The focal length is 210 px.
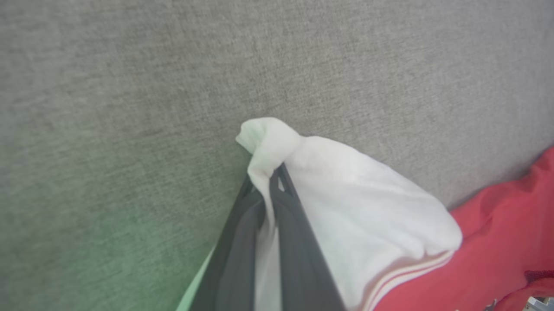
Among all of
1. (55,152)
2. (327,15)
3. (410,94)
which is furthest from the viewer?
(410,94)

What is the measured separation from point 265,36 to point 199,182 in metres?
0.058

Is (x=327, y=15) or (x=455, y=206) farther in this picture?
(x=455, y=206)

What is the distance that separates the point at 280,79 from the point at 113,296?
10.2cm

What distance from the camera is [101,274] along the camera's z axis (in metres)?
0.072

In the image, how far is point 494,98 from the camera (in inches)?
5.14

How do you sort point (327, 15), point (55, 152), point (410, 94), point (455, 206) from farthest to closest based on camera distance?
point (455, 206) → point (410, 94) → point (327, 15) → point (55, 152)

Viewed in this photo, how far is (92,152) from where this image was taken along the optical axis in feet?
0.213

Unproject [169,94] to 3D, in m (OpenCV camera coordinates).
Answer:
(-0.035, -0.017, 0.069)

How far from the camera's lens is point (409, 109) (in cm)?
10.5

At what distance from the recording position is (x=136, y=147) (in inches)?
2.71

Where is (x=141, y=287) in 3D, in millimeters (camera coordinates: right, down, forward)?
(-51, 53, 77)

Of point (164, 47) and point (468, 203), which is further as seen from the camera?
point (468, 203)

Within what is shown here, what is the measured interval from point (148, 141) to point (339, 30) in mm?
83

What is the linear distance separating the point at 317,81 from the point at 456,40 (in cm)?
8.9

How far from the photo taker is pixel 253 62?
0.076 metres

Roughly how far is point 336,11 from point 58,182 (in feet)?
0.375

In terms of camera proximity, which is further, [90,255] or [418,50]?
[418,50]

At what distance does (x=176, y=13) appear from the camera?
0.218ft

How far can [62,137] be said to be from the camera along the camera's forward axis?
0.062m

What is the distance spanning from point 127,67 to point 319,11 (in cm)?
7.0

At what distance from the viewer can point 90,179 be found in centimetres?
6.6

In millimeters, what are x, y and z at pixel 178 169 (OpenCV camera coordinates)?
(-34, 8, 74)
